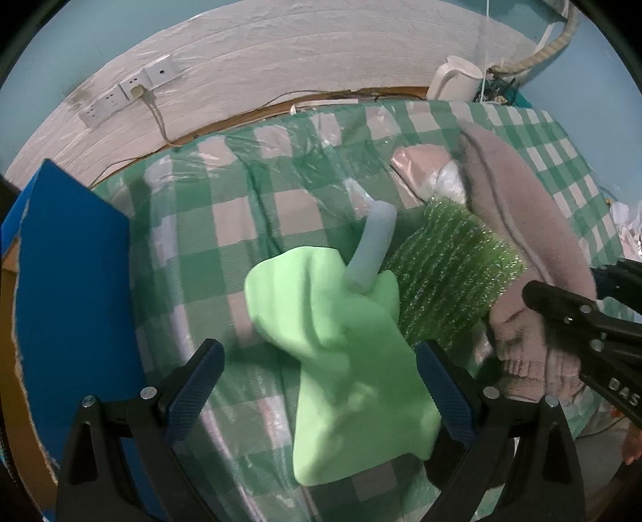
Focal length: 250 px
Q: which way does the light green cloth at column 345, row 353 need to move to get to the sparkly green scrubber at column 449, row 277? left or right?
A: Right.
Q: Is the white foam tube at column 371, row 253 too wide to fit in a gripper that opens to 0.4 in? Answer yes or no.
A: Yes.
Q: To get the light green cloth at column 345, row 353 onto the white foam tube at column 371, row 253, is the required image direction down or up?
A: Up.
